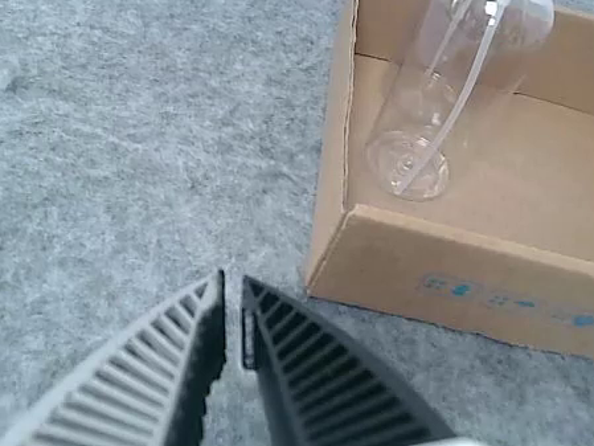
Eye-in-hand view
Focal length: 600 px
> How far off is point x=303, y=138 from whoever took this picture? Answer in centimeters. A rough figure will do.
around 35 cm
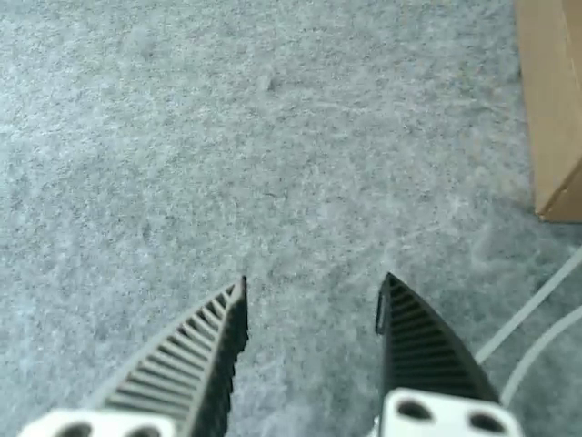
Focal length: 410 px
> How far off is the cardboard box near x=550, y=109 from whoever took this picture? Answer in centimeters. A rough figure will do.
around 17 cm
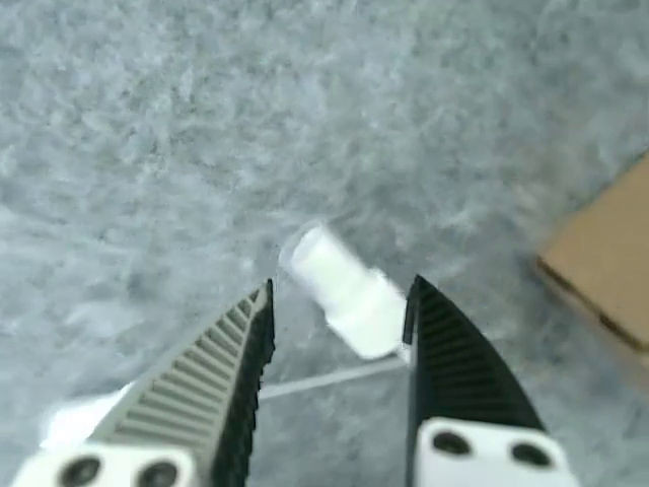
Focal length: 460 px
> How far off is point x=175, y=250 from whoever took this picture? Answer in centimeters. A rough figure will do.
around 15 cm
